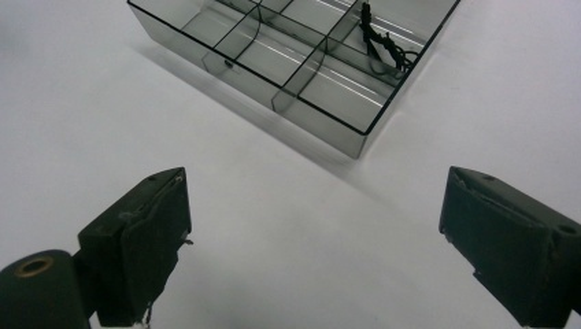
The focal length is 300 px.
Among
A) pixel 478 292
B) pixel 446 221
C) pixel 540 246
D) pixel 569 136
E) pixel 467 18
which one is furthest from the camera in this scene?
pixel 467 18

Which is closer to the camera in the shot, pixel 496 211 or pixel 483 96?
pixel 496 211

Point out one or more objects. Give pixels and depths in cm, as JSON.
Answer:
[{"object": "box", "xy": [274, 62], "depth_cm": 22.1}]

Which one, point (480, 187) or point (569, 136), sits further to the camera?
point (569, 136)

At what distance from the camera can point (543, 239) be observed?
0.196 feet

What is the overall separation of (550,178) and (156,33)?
27.4 centimetres

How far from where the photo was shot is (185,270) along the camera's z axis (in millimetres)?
171

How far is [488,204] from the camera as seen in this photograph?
7.3 cm

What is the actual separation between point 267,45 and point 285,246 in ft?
0.487

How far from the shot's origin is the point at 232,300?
164mm

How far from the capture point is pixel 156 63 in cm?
23.0

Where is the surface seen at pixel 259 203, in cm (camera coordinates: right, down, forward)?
(-1.9, 2.4, 18.3)

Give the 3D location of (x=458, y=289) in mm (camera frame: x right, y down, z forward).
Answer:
(90, 67, 158)

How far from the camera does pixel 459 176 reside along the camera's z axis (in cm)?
8.4

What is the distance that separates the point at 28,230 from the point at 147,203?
177 millimetres

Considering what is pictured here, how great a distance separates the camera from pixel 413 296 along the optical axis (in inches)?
6.22

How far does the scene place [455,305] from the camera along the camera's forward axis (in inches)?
6.10

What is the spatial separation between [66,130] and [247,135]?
133mm
